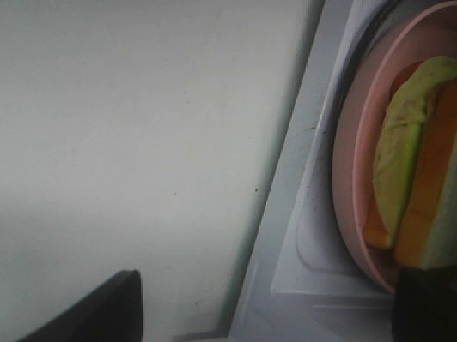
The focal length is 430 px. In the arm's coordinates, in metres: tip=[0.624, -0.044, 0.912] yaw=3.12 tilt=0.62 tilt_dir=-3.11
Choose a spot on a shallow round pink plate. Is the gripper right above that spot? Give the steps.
Shallow round pink plate: pixel (453, 29)
Going straight down, the gripper lands at: (98, 167)
Gap right in the picture ≈ 0.239 m
Gap up in the picture ≈ 0.077 m
Picture right, in the arm's axes = (cos(yaw), sin(yaw)) = (cos(3.12), sin(3.12)) = (-1.000, 0.022)
Picture up, in the arm's axes = (-sin(yaw), cos(yaw)) = (-0.022, -1.000)
Move = gap right × picture right + gap up × picture up = 0.239 × (-1.000, 0.022) + 0.077 × (-0.022, -1.000) = (-0.241, -0.072) m
Goal = tip + move = (0.624, -0.044) + (-0.241, -0.072) = (0.383, -0.116) m
Distance to move = √((-0.241)² + (-0.072)²) = 0.252 m
Lined up (within 0.02 m)? 0.252 ≥ 0.02, so no
